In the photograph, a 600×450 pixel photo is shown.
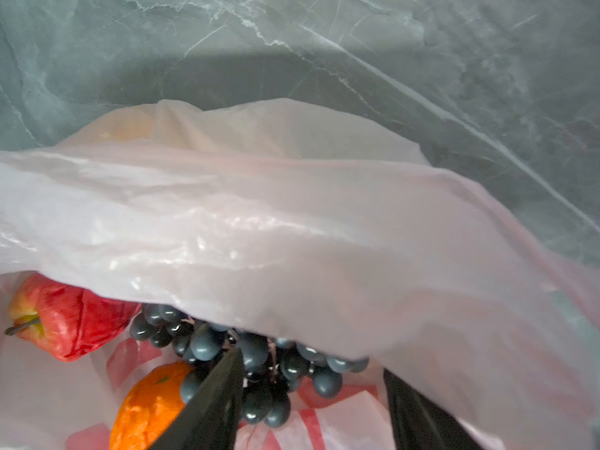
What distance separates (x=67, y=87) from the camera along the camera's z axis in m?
0.243

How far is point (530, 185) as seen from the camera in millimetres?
146

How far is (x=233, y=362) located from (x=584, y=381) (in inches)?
7.86

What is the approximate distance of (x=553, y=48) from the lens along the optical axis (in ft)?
0.463

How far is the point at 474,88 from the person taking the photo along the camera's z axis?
0.153 metres

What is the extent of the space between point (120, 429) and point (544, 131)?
0.304 meters

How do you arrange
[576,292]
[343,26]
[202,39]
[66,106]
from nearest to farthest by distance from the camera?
[576,292] < [343,26] < [202,39] < [66,106]

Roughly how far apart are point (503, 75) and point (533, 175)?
61mm

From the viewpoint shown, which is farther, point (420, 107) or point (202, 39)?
point (202, 39)

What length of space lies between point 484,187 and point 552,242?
48mm

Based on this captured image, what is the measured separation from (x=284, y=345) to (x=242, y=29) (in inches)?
8.44

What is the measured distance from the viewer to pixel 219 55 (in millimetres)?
200

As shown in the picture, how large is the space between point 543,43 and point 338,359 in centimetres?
21.3

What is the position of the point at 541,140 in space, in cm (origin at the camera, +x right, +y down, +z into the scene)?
(14.6, -4.8, 14.4)

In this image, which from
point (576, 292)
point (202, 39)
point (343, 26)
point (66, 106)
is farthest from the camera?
point (66, 106)

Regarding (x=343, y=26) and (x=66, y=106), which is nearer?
(x=343, y=26)

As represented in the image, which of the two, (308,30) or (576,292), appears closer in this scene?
(576,292)

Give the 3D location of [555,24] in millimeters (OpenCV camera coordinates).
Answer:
(154, -113, 141)

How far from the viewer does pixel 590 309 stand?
14.0cm

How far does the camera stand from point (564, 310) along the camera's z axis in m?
0.143

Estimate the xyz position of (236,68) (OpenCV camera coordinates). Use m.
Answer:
(-0.049, -0.115, 0.197)

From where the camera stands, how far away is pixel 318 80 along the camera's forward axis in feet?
0.589

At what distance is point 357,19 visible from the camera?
0.171 metres
